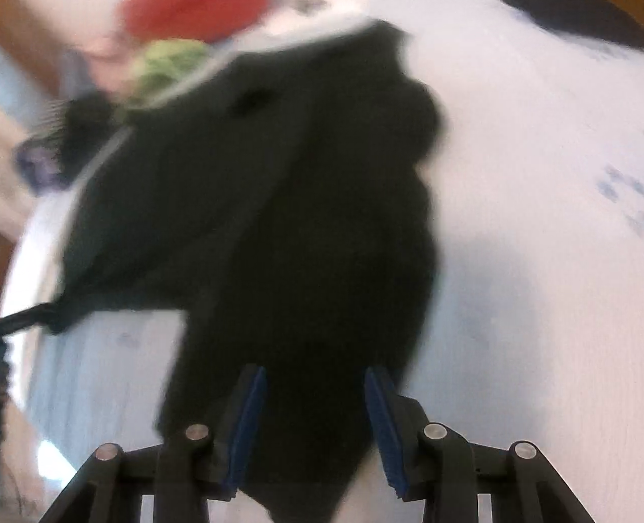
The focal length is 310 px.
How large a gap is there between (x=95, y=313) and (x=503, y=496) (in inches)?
14.37

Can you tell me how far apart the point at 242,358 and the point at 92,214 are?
345 mm

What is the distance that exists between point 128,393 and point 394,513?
0.22m

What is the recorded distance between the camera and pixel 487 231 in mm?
167

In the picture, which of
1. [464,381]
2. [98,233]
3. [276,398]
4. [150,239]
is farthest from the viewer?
[98,233]

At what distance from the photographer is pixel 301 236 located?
20.2 cm

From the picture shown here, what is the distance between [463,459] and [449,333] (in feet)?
0.32

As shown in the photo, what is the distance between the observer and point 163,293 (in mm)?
237

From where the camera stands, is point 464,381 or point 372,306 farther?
point 372,306

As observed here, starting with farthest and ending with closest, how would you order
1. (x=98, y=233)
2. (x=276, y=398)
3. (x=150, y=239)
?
1. (x=98, y=233)
2. (x=150, y=239)
3. (x=276, y=398)

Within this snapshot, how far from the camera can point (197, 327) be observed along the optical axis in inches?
8.00

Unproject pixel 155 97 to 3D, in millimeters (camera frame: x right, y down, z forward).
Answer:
(-333, -344, 506)

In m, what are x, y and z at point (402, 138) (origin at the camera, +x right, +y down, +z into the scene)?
(0.060, -0.093, 0.215)

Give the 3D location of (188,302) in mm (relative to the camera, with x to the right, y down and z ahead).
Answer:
(-101, 29, 219)

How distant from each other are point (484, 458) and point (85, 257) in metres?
0.42

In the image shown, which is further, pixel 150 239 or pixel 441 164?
pixel 150 239

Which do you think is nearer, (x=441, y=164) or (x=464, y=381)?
(x=464, y=381)

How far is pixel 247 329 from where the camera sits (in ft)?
0.61

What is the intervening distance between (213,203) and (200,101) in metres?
0.22

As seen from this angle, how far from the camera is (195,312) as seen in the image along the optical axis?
21.1cm

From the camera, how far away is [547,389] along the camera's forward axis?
118mm

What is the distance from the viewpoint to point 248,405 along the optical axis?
0.09 m

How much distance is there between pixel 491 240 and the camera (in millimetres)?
164
